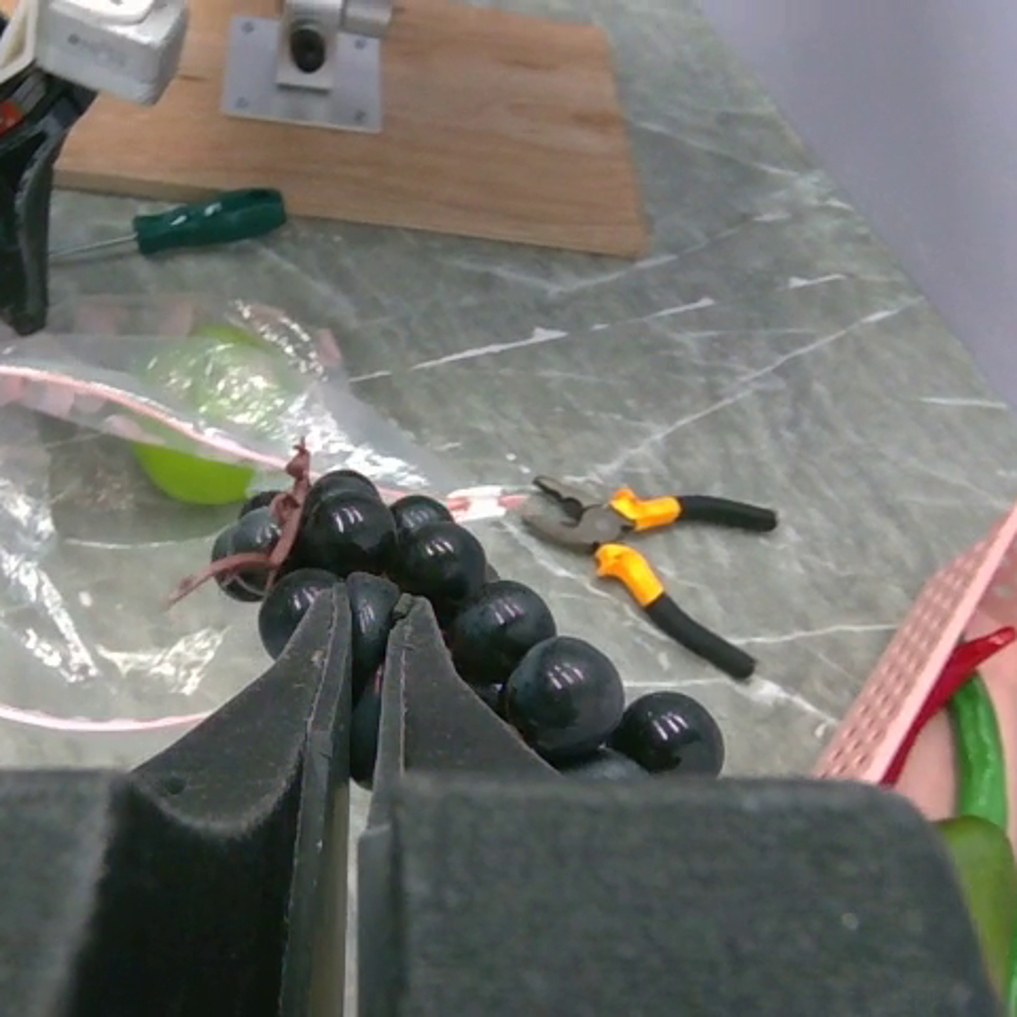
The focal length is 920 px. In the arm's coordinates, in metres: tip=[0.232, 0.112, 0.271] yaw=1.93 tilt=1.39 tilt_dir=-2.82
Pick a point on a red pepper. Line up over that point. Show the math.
Red pepper: pixel (998, 640)
Where the gripper would land: (277, 863)
Gap right in the picture ≈ 0.339 m
Gap up in the picture ≈ 0.106 m
Picture right, in the arm's axes = (cos(yaw), sin(yaw)) = (cos(1.93), sin(1.93)) = (-0.352, 0.936)
Picture up, in the arm's axes = (-sin(yaw), cos(yaw)) = (-0.936, -0.352)
Move = gap right × picture right + gap up × picture up = 0.339 × (-0.352, 0.936) + 0.106 × (-0.936, -0.352) = (-0.219, 0.280) m
Target = tip + move = (0.232, 0.112) + (-0.219, 0.280) = (0.013, 0.392) m
Distance to move = √((-0.219)² + 0.280²) = 0.355 m
Lined up before the move (within 0.02 m)? 0.355 ≥ 0.02, so no
